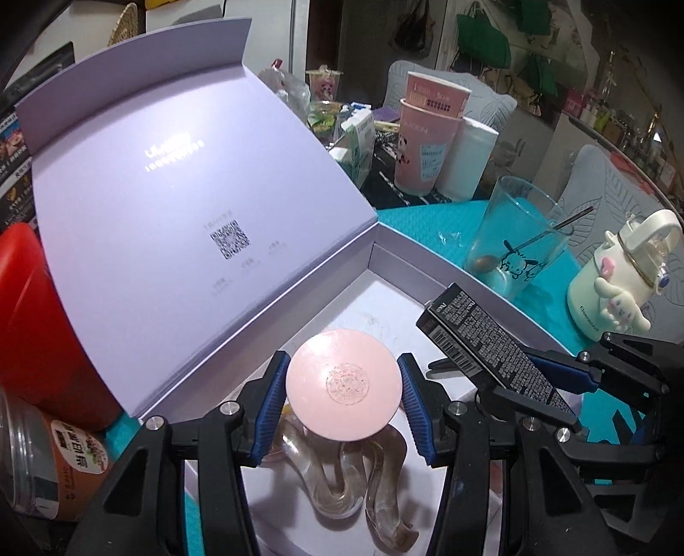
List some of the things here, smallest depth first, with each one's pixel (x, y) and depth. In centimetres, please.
1. clear drinking glass: [516, 238], 17.8 cm
2. metal spoon: [485, 264], 22.0 cm
3. pink paper cup: [434, 95], 23.1 cm
4. pink paper cup: [426, 137], 28.0 cm

